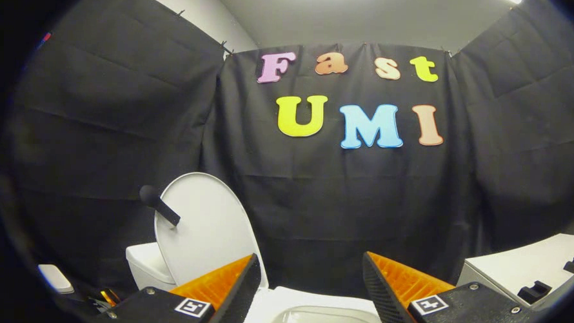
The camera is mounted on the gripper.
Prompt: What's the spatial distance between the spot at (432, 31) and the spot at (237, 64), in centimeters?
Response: 218.3

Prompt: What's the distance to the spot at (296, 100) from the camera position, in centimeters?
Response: 126.0

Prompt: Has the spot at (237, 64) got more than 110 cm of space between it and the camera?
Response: yes

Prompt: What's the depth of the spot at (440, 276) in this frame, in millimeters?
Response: 890

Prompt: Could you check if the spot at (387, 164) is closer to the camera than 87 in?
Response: yes

